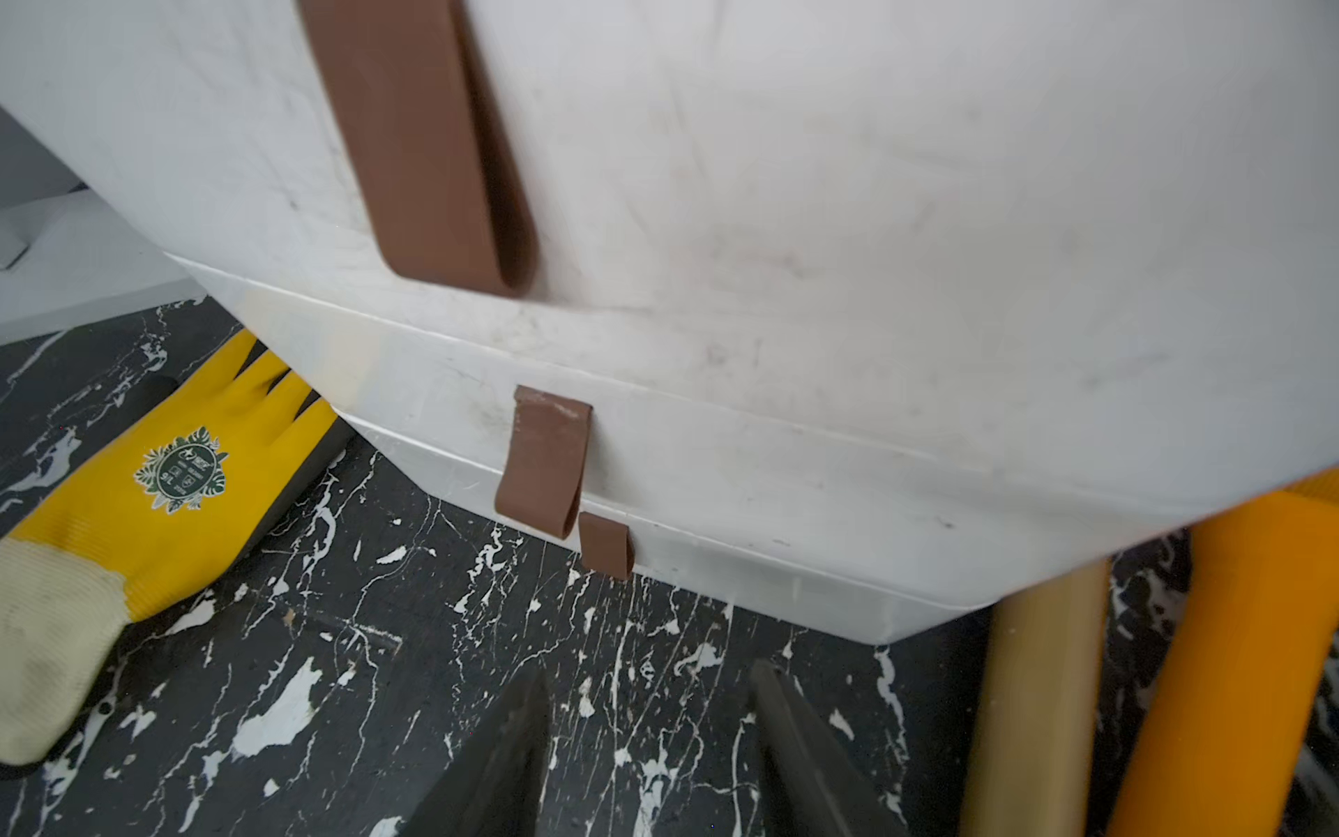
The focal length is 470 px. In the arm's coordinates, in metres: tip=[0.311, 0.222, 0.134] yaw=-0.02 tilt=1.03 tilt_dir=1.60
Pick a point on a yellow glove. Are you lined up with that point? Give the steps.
Yellow glove: pixel (164, 507)
Where the gripper would land if lowered straight down: (685, 723)
Error right in the picture ~ -0.261 m
Error up in the picture ~ 0.085 m
Picture right, in the arm's axes = (cos(yaw), sin(yaw)) = (cos(-0.02), sin(-0.02)) = (1.000, -0.020)
Picture up, in the arm's axes = (-sin(yaw), cos(yaw)) = (0.020, 1.000)
Move = error right * picture right + error up * picture up = -0.261 * (1.000, -0.020) + 0.085 * (0.020, 1.000) = (-0.259, 0.090) m
Goal = tip + move = (0.311, 0.222) + (-0.259, 0.090) = (0.052, 0.312) m
Length of the move = sqrt((-0.259)**2 + 0.090**2) = 0.274 m
Lined up (within 0.02 m)? 0.274 >= 0.02, so no
